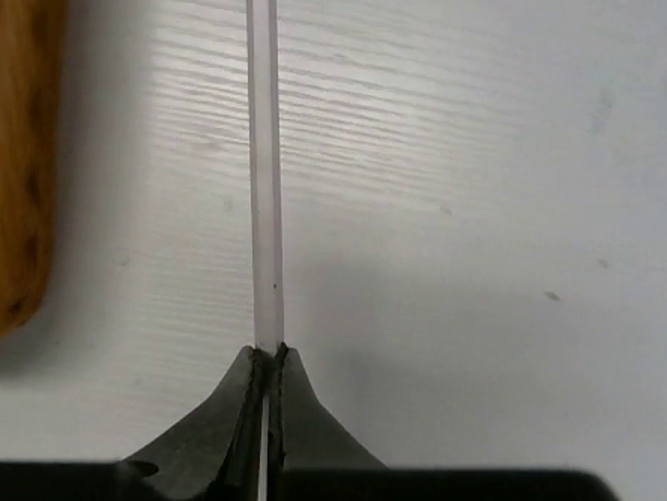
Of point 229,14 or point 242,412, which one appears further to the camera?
point 229,14

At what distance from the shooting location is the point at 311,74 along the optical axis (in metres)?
0.222

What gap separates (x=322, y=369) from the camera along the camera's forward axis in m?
0.230

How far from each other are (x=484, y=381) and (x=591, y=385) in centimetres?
4.1

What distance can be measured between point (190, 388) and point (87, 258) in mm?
66

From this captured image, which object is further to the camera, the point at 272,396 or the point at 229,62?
the point at 229,62

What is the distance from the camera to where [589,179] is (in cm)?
22.5

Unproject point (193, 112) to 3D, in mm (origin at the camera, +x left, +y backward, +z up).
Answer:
(53, -223, 52)

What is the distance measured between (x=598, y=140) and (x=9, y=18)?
0.650 ft

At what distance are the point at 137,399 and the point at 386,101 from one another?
15.2 centimetres

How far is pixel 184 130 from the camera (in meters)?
0.224

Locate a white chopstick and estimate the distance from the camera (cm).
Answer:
[262, 152], 22.4 cm

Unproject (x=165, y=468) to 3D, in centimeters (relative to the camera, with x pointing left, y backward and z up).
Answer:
(2.1, -7.1, -2.7)

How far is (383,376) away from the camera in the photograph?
23.0cm

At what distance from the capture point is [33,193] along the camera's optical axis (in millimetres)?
195

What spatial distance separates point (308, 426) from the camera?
0.300 ft

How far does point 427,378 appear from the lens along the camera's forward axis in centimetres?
23.0
